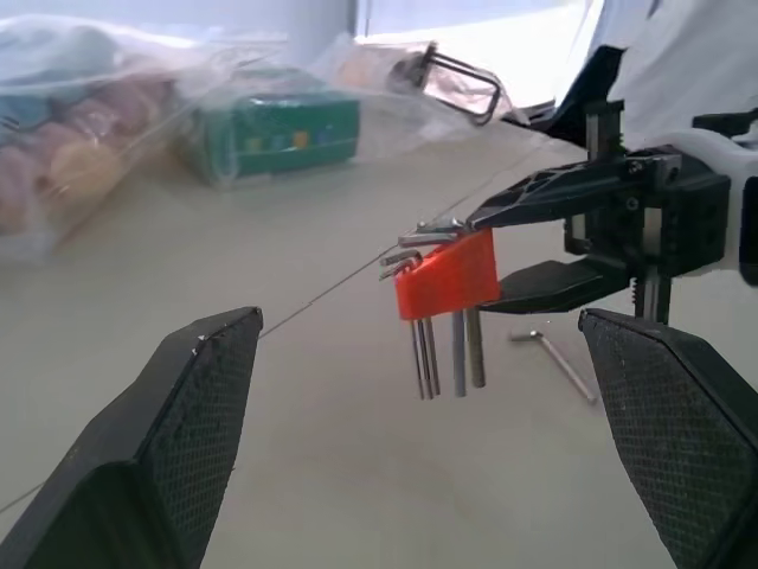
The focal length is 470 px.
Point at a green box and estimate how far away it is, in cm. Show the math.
Pixel: (277, 119)
Edges: (179, 139), (358, 103)
Size in the image = √((358 − 179)² + (139 − 103)²) = 183 px
True size ≈ 19.0 cm
Distance from the camera = focal length × true size / size in the image = 470 × 19.0 / 183 = 48.8 cm
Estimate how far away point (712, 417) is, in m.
0.063
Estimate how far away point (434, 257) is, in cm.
15.4
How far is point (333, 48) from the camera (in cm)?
66.9
